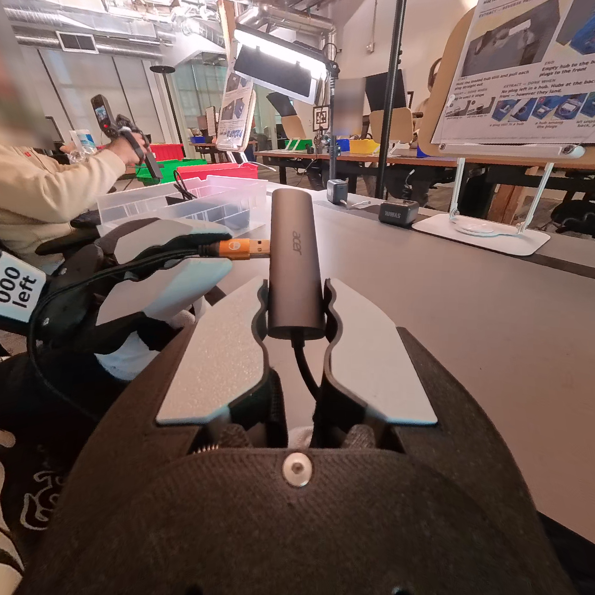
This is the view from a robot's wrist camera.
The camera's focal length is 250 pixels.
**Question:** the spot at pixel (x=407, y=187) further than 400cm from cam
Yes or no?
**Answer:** No

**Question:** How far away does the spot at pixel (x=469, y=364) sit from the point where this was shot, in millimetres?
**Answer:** 248mm

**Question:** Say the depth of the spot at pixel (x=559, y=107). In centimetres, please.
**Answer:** 37.7cm

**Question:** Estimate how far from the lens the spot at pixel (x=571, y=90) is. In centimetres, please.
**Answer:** 36.6cm

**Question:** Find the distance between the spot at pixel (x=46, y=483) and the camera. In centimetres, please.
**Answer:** 18.7cm

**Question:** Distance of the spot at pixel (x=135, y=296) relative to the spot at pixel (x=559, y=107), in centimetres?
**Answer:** 61.4cm

